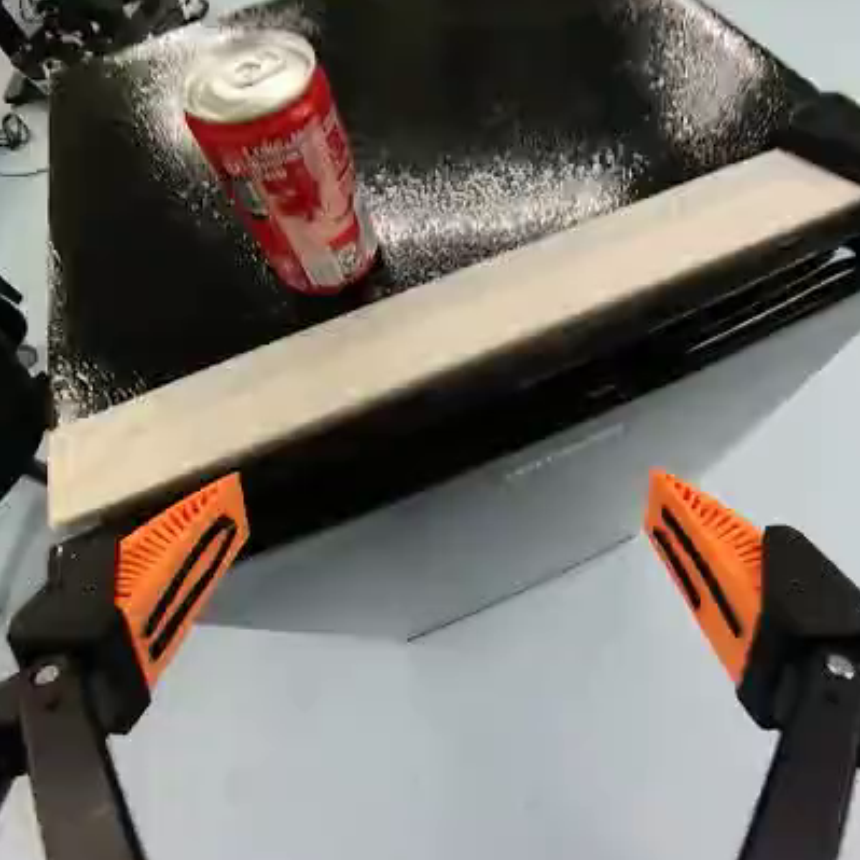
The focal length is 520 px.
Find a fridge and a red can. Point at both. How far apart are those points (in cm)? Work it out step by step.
Fridge: at (535, 63), depth: about 35.1 cm
Red can: at (287, 182), depth: about 20.8 cm
Difference in the image plane: about 18.4 cm
Depth difference = 35.1 - 20.8 = 14.3 cm
Total distance = sqrt(difference in the image plane^2 + depth difference^2) = sqrt(18.4^2 + 14.3^2) = 23.3 cm
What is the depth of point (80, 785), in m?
0.085
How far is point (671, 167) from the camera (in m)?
0.289
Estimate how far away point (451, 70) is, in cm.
35.6
